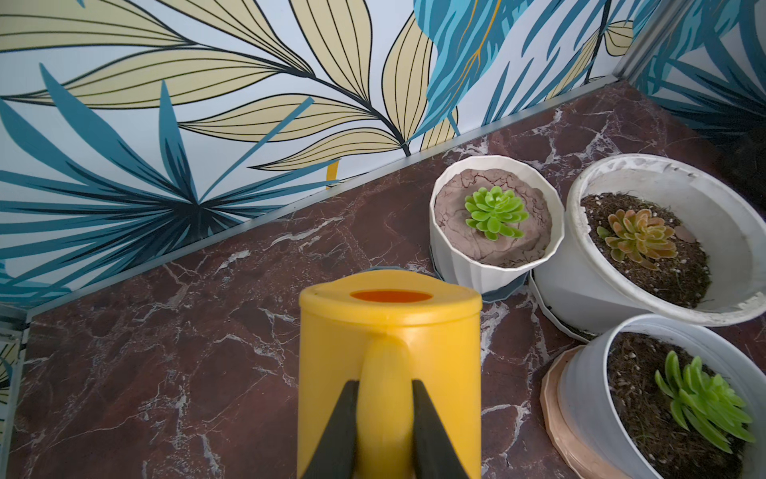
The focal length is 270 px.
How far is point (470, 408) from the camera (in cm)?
11.9
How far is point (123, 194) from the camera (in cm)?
36.7
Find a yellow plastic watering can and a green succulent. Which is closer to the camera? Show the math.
Yellow plastic watering can: pixel (389, 381), depth ≈ 7.7 cm
Green succulent: pixel (493, 206), depth ≈ 31.6 cm
Comparison: 7.7 < 31.6
Closer: yellow plastic watering can
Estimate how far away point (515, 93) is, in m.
0.541
